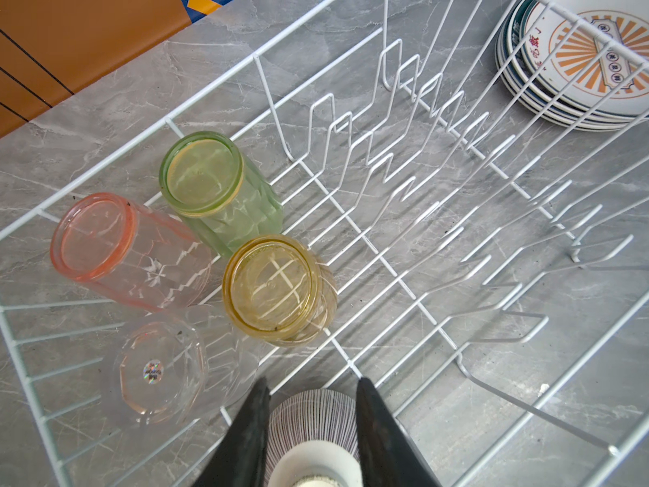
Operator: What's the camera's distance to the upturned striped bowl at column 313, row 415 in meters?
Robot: 0.203 meters or so.
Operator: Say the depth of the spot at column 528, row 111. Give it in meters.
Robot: 0.321 meters, roughly.
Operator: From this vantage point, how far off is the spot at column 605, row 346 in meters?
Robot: The depth is 0.260 meters.
